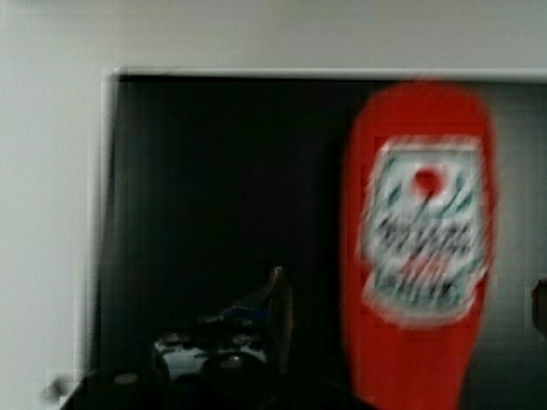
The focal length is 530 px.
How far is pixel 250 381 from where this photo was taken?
0.319 feet

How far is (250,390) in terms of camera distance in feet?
0.310

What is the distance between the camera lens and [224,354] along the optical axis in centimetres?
10.7

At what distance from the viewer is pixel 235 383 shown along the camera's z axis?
3.82 inches

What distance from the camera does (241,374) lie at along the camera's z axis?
0.326 ft

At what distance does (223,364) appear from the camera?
0.103 meters

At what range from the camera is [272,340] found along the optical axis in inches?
4.59

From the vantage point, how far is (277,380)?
0.317 feet
